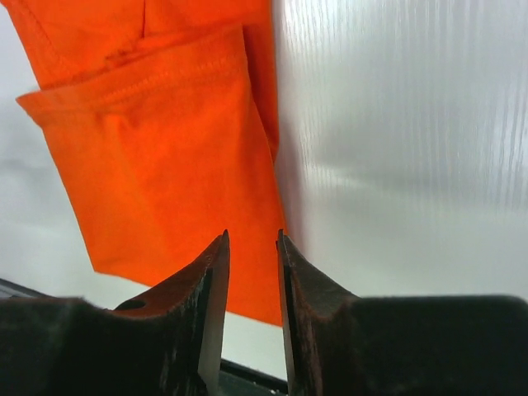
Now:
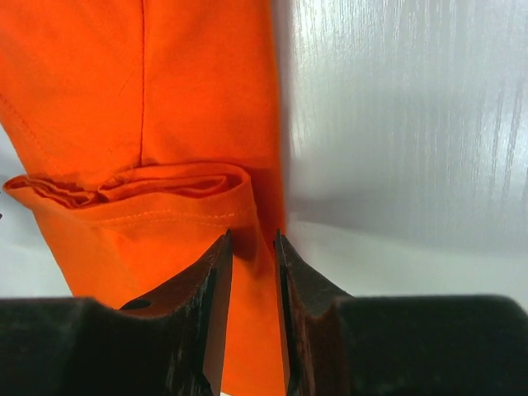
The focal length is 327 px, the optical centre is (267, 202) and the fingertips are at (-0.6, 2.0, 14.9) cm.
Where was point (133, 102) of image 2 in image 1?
out of view
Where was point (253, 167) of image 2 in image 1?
[246, 23]
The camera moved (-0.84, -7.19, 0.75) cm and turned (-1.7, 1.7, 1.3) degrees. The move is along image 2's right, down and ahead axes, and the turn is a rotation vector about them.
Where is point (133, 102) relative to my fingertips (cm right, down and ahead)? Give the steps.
Same point in image 1: out of view, so can't triangulate
Estimated depth ≈ 15.8 cm
Right of the camera = (x - centre x) * depth / focal length = (133 - 267) * 15.8 / 327 = -6.5 cm
Down from the camera = (y - centre y) * depth / focal length = (102 - 202) * 15.8 / 327 = -4.8 cm
From the fingertips = (right, down, depth) - fingertips = (-6.5, -4.8, 15.8) - (-0.6, 2.0, 14.9) = (-5.9, -6.8, 0.9) cm
If I closed now, would that point be between the fingertips? no
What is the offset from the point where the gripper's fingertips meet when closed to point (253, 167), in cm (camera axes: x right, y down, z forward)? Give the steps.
Same point in image 1: (246, 23)
Lens distortion: small
Without the rotation = (246, 23) rotated by (1.7, -1.7, -1.3) degrees = (232, 10)
Parallax in y = 10 - 167 = -157 px
Pixels from centre = 10 - 202 = -192 px
Depth = (focal length * move down - pixels from centre * move ahead) / parallax = (327 * (-7.19) - (-192) * 0.75) / (-157) = (-2351.13 - (-144)) / (-157) = -2207.13 / (-157) = 14.1 cm
Right of the camera = (x - centre x) * depth / focal length = (253 - 267) * 14.1 / 327 = -0.6 cm
Down from the camera = (y - centre y) * depth / focal length = (167 - 202) * 14.1 / 327 = -1.5 cm
From the fingertips = (right, down, depth) - fingertips = (-0.6, -1.5, 14.1) - (-0.6, 2.0, 14.9) = (0.0, -3.5, -0.8) cm
If I closed now, would that point be between the fingertips? no
